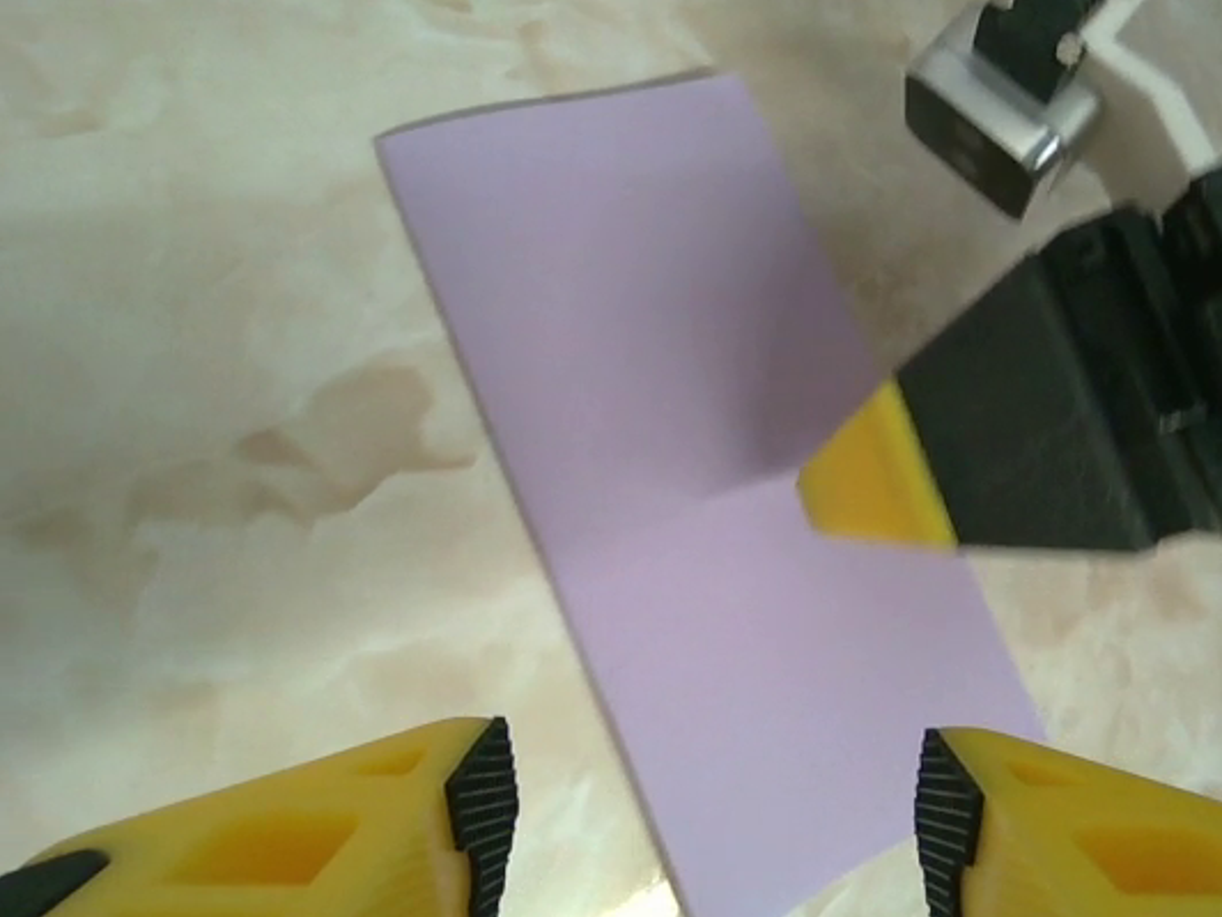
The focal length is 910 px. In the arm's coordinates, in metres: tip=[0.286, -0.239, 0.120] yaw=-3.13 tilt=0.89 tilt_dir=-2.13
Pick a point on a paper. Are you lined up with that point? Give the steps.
Paper: pixel (662, 348)
Where the gripper would land if lowered straight down: (420, 720)
Error right in the image: about 0.051 m
Error up in the image: about 0.089 m
Image right, in the arm's axes = (cos(yaw), sin(yaw)) = (cos(-3.13), sin(-3.13)) = (-1.000, -0.012)
Image up, in the arm's axes = (-sin(yaw), cos(yaw)) = (0.012, -1.000)
Move = error right * image right + error up * image up = 0.051 * (-1.000, -0.012) + 0.089 * (0.012, -1.000) = (-0.050, -0.090) m
New position = tip + move = (0.286, -0.239) + (-0.050, -0.090) = (0.236, -0.329) m
Distance to move = sqrt((-0.050)^2 + (-0.090)^2) = 0.103 m
Lined up (within 0.02 m)? 0.103 >= 0.02, so no
